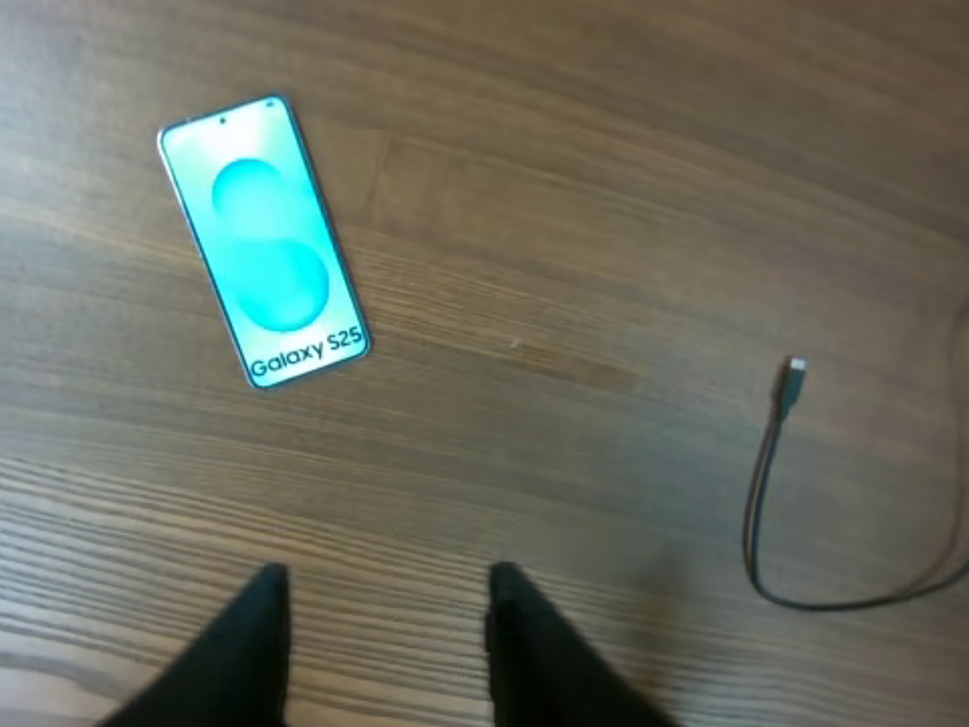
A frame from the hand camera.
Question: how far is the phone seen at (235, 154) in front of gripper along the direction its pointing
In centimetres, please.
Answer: 28 centimetres.

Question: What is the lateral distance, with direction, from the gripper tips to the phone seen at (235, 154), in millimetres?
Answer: Left: 83 millimetres.

